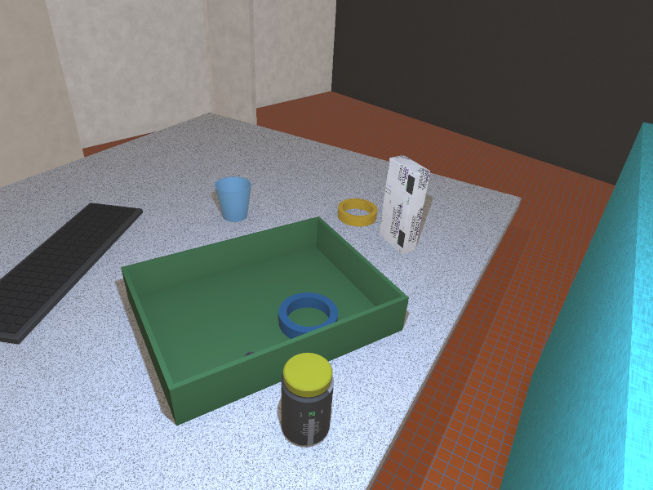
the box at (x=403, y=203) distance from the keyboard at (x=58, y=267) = 692 mm
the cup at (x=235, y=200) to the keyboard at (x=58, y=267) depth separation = 161 mm
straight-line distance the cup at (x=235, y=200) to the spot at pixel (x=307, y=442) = 597 mm
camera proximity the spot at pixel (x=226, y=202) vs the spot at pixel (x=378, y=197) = The spot at pixel (x=226, y=202)
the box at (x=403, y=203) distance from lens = 976 mm
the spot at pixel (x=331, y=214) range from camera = 1157 mm
